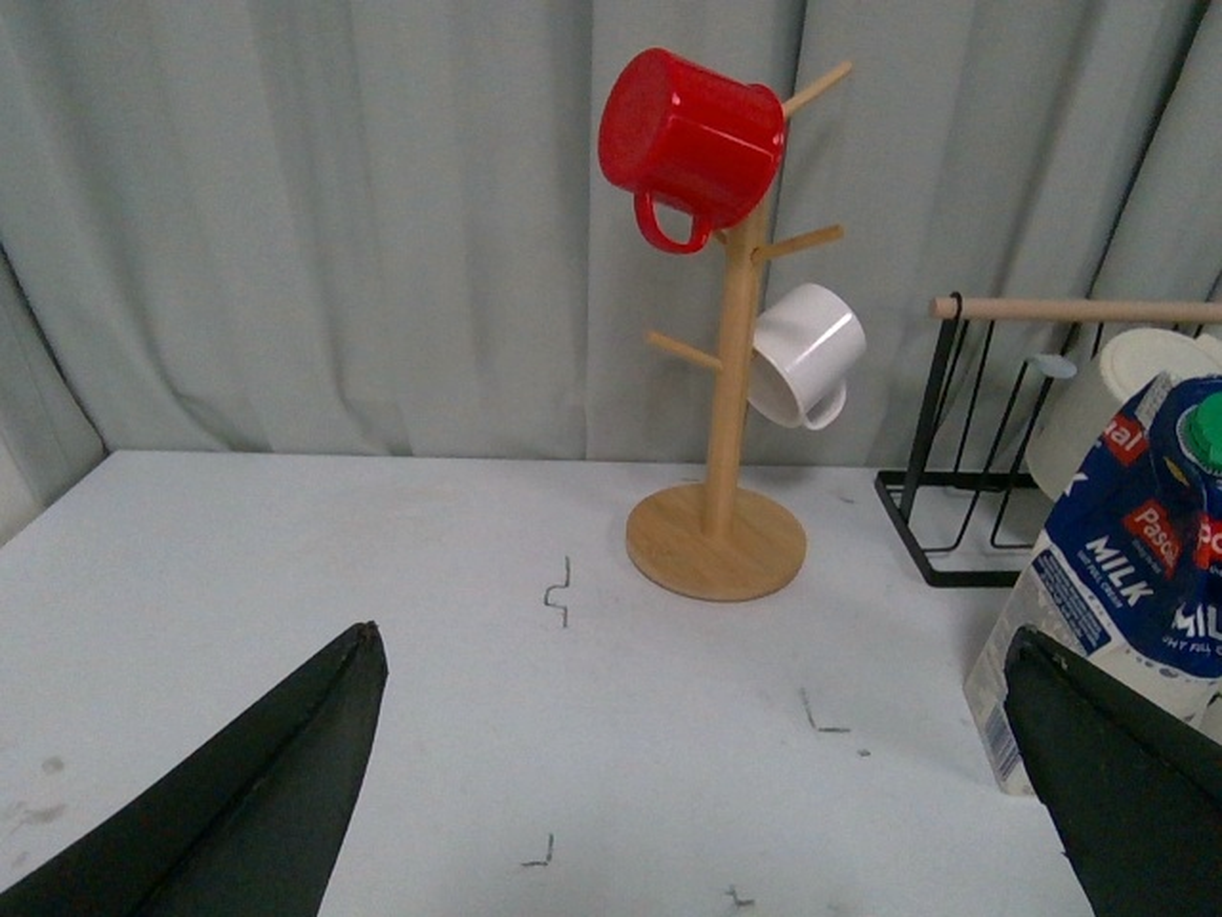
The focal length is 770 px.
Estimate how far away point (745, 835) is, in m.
0.354
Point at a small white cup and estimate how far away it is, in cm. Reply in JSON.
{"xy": [808, 339], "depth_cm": 46.5}
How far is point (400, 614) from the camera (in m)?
0.477
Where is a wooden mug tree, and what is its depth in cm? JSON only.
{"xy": [711, 539], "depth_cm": 52.2}
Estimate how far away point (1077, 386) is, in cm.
44.7
